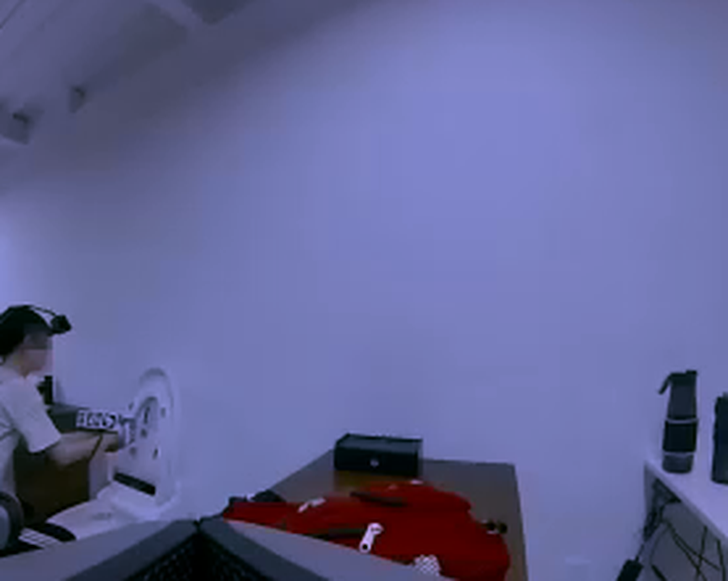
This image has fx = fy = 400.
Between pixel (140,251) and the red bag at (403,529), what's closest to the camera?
The red bag at (403,529) is closer to the camera.
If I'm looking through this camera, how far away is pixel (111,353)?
Depth: 6 feet.
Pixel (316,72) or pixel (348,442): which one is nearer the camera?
That would be pixel (348,442).
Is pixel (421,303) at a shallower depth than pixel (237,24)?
yes
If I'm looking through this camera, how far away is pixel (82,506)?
4 feet from the camera.
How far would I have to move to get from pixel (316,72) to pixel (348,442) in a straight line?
roughly 4 feet
